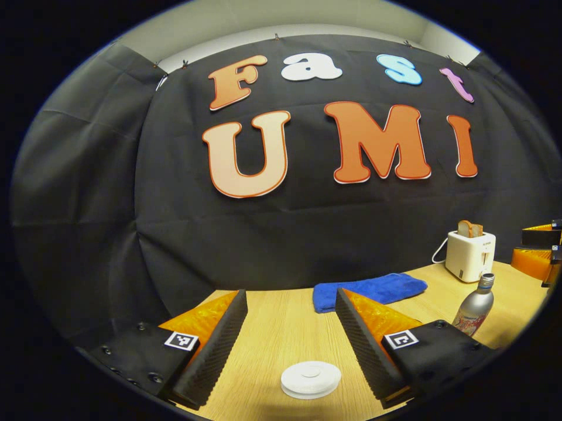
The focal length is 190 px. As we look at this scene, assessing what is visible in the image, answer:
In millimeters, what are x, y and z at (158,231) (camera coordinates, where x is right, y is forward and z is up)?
(-461, 581, -86)

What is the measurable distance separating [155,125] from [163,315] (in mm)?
916

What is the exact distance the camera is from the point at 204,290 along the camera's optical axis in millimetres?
644

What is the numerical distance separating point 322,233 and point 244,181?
31.0 cm

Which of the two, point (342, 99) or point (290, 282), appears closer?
point (342, 99)

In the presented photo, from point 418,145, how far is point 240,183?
0.614 m

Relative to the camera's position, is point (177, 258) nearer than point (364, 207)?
No

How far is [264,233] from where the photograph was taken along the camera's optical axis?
23.50 inches

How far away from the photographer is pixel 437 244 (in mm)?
497

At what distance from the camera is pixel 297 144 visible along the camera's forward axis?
1.775 feet

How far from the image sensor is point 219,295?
0.602 metres

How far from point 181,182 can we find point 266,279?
0.504m

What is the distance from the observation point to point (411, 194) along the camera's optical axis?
0.487m

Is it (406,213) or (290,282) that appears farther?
(290,282)

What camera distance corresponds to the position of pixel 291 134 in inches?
21.24

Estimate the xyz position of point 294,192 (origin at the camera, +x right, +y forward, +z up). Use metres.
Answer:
(0.040, 0.564, 0.062)

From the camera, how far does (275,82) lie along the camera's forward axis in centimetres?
52.4

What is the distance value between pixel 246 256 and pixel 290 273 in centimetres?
16.8

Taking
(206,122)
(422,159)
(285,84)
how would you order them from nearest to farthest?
(422,159) < (285,84) < (206,122)

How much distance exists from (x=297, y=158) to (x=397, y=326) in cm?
54.3

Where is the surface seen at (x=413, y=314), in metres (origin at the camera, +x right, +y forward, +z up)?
(0.330, 0.301, -0.296)

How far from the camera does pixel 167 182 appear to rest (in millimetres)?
595

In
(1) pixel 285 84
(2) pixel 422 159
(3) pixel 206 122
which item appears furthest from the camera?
(3) pixel 206 122
